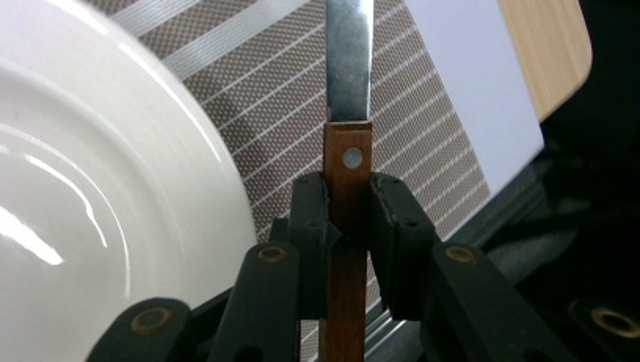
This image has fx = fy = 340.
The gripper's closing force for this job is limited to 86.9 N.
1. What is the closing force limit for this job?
86.9 N
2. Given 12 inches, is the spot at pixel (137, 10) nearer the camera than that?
yes
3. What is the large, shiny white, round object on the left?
It is a white plate.
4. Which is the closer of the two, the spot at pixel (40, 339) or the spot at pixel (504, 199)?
spot at pixel (40, 339)
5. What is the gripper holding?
A knife with a wooden handle
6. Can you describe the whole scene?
A black gripper holds a knife by its brown wooden handle, with the metal blade pointing toward the top of the view. A glossy white plate is on the left, and a brownish patterned surface with pale stripes lies beneath. A plain white surface, a light wood-coloured edge and a dark area are on the right.
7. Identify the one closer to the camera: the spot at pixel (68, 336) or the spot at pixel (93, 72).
spot at pixel (93, 72)
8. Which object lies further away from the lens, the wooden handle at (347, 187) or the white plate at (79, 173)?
white plate
